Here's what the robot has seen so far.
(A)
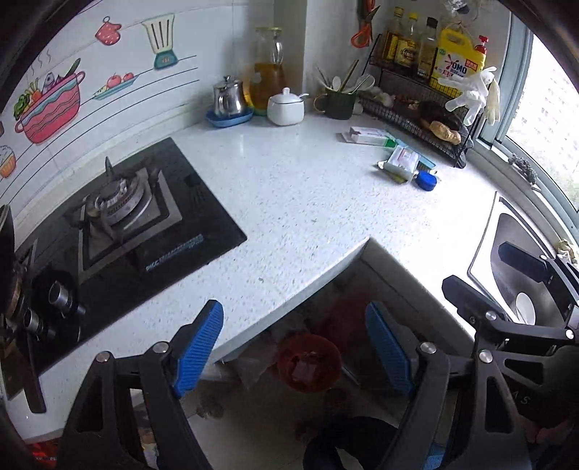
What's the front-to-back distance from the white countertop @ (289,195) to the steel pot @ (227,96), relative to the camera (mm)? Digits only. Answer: 99
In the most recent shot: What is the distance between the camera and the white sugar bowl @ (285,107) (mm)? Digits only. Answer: 434
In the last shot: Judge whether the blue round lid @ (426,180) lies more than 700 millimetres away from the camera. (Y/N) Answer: N
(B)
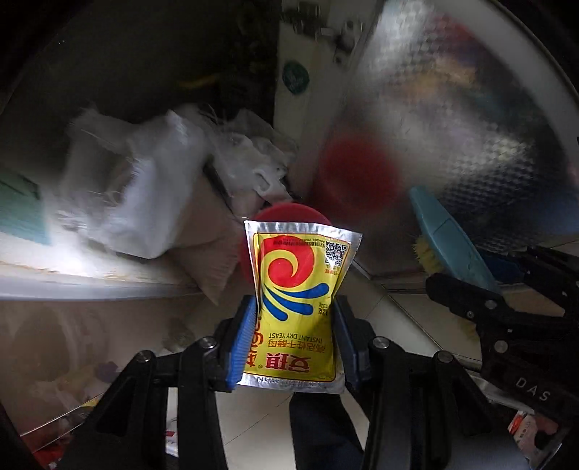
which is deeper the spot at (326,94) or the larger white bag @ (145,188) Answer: spot at (326,94)
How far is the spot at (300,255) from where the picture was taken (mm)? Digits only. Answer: 113
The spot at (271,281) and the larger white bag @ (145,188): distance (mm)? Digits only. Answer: 177
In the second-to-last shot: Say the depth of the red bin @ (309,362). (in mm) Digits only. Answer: 779
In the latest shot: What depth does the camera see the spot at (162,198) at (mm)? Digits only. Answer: 225
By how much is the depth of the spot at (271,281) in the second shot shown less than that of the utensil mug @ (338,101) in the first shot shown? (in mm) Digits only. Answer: 375
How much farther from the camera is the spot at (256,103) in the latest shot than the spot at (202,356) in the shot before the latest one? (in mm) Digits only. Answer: 263
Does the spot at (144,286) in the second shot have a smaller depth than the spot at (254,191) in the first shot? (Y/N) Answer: Y
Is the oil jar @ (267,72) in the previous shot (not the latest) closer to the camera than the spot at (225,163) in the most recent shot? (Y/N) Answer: N
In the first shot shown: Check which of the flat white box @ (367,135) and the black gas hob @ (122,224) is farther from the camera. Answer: flat white box
